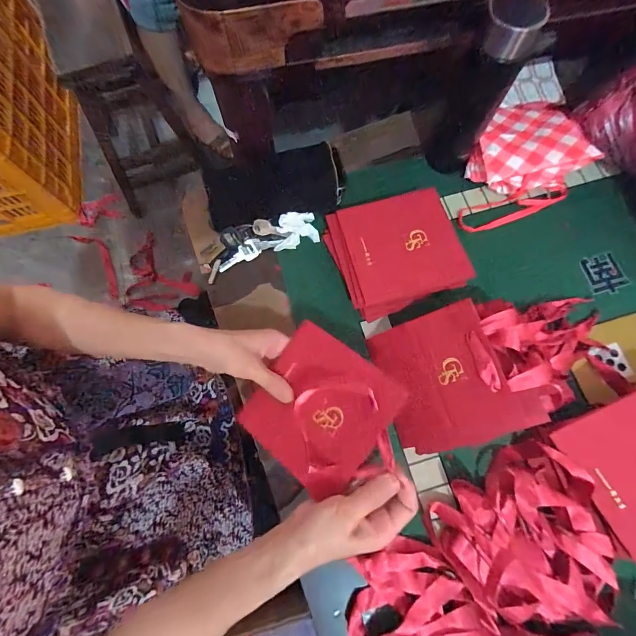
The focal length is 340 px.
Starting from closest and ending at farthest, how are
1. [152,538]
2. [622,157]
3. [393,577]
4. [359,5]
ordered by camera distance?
1. [359,5]
2. [393,577]
3. [152,538]
4. [622,157]

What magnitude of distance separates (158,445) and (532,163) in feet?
2.106

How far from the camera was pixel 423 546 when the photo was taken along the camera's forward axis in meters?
0.390

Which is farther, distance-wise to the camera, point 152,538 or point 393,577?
point 152,538

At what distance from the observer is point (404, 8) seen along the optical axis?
35.6 centimetres

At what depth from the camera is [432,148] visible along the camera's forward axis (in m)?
0.508

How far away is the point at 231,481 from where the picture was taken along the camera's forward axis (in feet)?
1.732

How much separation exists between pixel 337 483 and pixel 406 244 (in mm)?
293

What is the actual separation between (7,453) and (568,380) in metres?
0.577

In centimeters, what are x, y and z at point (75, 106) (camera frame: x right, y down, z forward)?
(-74.2, -64.8, 100.0)

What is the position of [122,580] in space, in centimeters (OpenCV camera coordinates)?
(-23.8, 31.8, 42.2)

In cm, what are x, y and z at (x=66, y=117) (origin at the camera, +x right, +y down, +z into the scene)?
(-76.8, -61.1, 99.9)

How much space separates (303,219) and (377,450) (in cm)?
31.4

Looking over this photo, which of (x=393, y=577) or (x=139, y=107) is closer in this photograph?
(x=393, y=577)

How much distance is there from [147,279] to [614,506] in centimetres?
107.9

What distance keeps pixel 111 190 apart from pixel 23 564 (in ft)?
3.507

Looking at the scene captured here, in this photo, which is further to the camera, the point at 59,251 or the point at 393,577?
the point at 59,251

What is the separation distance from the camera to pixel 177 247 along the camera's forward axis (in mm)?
994

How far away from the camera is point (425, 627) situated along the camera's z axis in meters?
0.370

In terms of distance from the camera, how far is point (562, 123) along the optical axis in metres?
0.489

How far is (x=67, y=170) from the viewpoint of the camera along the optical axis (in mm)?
1026

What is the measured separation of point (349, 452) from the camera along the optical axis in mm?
346

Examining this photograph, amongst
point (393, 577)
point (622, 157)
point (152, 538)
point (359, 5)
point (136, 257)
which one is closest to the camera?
point (359, 5)
